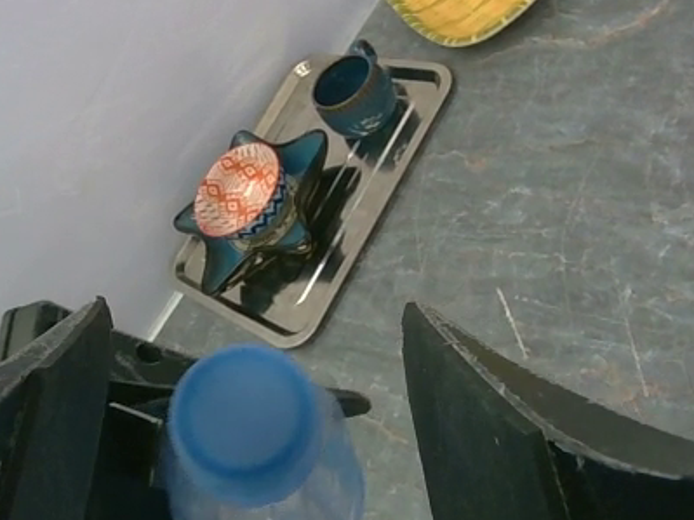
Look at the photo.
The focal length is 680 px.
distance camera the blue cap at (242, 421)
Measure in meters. 0.153
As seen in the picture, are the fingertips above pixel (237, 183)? no
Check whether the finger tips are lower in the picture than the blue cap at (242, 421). no
